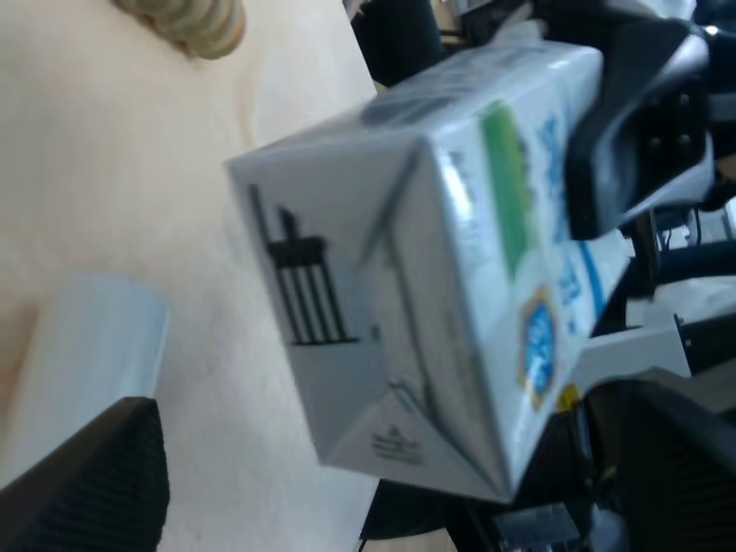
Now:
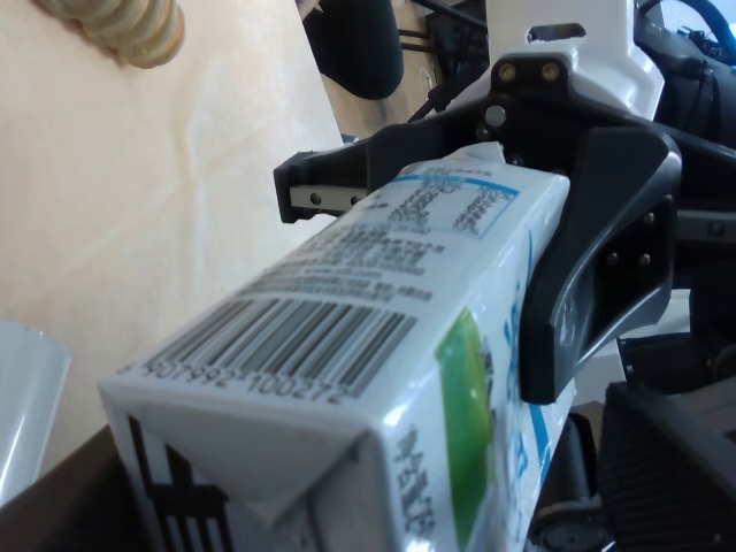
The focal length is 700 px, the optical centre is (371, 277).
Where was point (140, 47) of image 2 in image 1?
[207, 39]
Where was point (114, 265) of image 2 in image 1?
[195, 239]
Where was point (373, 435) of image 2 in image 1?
moved
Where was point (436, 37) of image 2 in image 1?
[472, 33]
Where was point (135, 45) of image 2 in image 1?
[202, 36]
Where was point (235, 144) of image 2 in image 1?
[293, 131]
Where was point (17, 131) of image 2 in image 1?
[106, 116]
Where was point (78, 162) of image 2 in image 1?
[159, 145]
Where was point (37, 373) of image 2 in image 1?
[146, 320]
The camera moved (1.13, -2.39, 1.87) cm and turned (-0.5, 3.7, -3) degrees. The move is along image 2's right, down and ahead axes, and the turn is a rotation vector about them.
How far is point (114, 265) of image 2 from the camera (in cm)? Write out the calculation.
In image 1: (195, 239)
Lens distortion: small
Without the rotation = (195, 239) rotated by (0.5, -3.7, 3) degrees = (148, 222)
Shift in y = 222 - 265 = -43 px
Pixels from centre = 222 - 277 = -55 px
Depth = (focal length · move down - pixels from centre · move ahead) / shift = (700 · (-2.39) - (-55) · 1.87) / (-43) = (-1673 - (-102.85)) / (-43) = -1570.15 / (-43) = 36.5 cm
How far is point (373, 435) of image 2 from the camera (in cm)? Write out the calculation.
In image 1: it moved, so can't triangulate
Depth by eye ≈ 7.3 cm
